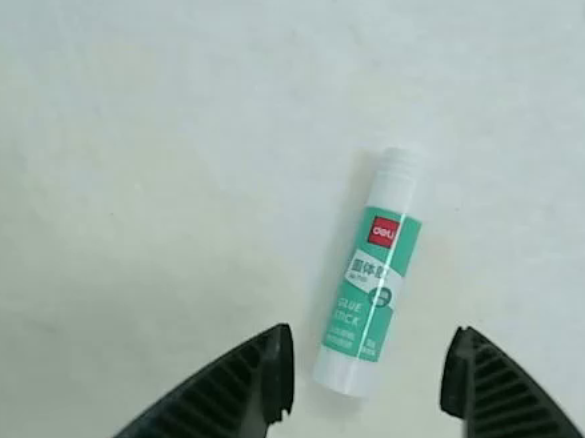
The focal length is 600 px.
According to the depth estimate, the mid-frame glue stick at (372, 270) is 20.0 centimetres from the camera.
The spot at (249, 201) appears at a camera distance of 22.0 centimetres.
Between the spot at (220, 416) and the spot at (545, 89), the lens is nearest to the spot at (220, 416).
